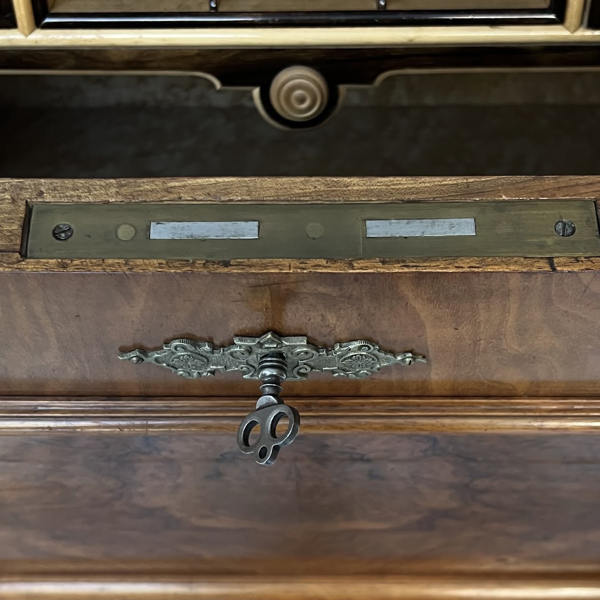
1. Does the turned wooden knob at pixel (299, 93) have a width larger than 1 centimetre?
Yep.
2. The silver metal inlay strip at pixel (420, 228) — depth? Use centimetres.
36.9 centimetres or so.
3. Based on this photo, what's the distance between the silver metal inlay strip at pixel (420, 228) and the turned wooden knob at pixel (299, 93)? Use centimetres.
Just about 12.1 centimetres.
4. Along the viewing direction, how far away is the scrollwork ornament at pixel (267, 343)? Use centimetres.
The scrollwork ornament at pixel (267, 343) sits about 39.9 centimetres away.
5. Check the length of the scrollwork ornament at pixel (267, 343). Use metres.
I'd say 0.123 metres.
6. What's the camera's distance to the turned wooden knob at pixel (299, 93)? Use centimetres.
Somewhere near 46.0 centimetres.
